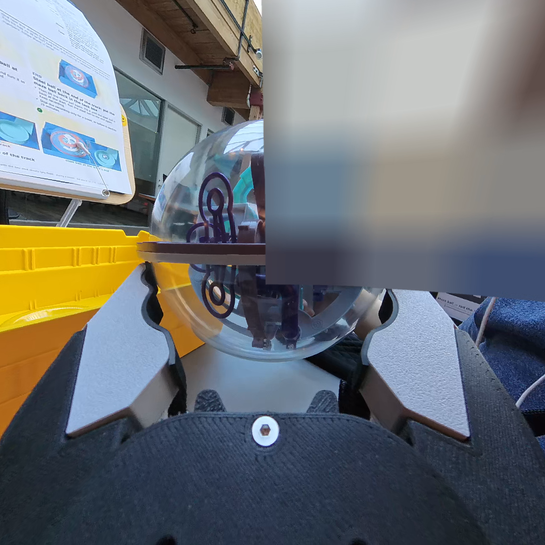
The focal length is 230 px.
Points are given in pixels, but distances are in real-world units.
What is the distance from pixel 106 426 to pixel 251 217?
88 mm

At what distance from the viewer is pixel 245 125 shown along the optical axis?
0.135m

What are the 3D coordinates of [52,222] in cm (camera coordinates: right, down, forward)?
(-309.7, -70.0, 321.3)

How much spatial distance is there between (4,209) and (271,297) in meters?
1.422

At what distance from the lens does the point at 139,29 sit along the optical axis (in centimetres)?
350.3

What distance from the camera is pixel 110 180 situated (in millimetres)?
466

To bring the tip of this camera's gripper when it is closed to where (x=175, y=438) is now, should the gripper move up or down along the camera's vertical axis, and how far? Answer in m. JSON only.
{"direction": "down", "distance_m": 0.050}

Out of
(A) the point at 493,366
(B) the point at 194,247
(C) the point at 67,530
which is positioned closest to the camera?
(C) the point at 67,530

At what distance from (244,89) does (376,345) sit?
19.346ft

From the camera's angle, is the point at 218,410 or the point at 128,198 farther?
the point at 128,198

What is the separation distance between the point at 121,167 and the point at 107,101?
12.6cm

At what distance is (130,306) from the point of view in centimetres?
9.0

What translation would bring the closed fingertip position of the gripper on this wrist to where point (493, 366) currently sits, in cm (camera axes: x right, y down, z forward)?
(20.8, 10.3, 6.2)

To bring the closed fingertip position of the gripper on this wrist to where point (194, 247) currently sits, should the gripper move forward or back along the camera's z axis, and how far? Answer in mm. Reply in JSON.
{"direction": "back", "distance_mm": 54}

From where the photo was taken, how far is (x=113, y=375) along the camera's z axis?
6.6 centimetres

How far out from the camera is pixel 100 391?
62mm

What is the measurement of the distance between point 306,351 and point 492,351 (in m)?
0.229

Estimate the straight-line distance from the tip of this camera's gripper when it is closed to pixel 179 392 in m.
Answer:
0.136

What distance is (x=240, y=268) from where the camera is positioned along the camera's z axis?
0.105 metres

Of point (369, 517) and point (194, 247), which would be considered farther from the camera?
point (194, 247)

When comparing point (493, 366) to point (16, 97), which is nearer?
point (493, 366)

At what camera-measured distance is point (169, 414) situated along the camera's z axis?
176mm

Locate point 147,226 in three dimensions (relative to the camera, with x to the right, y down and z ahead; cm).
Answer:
(-245.8, -89.5, 449.4)

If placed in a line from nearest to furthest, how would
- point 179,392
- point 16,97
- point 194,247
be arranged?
1. point 194,247
2. point 179,392
3. point 16,97

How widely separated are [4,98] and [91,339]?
1.692ft

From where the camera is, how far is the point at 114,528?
0.126ft

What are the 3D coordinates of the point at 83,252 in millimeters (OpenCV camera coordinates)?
(-258, -27, 311)
